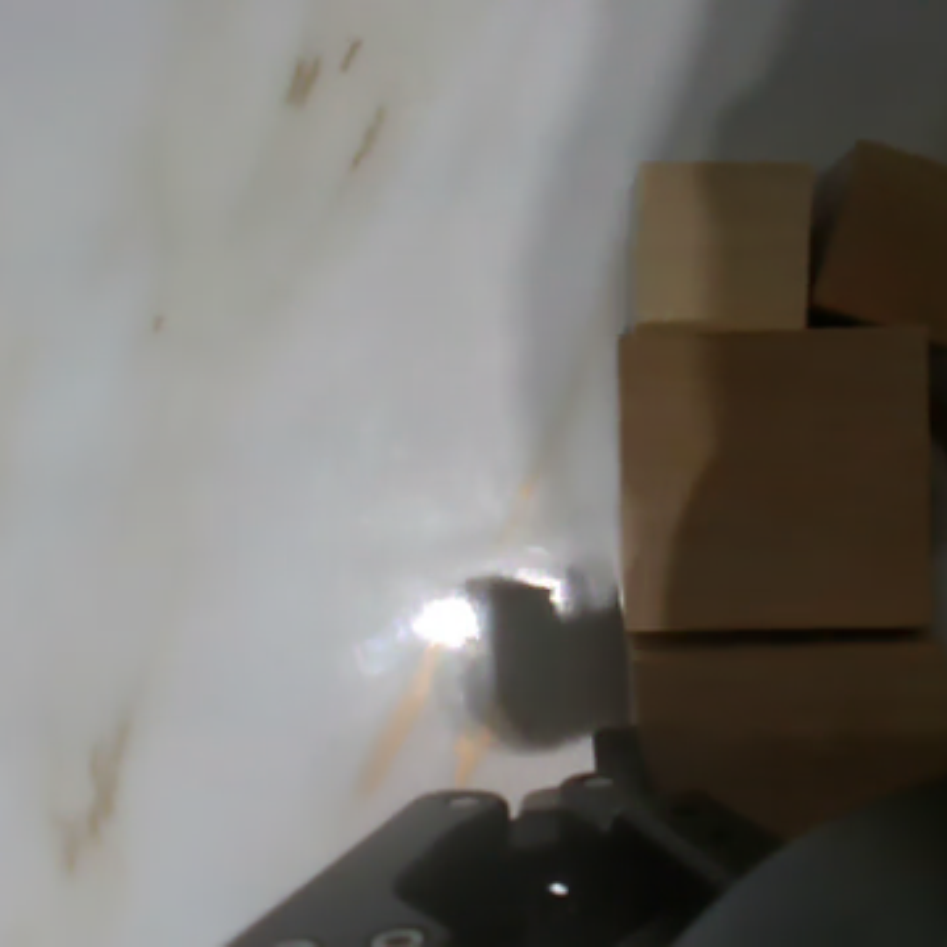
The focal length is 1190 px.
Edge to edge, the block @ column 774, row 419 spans 49 millimeters.
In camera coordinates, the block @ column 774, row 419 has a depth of 190 millimeters.
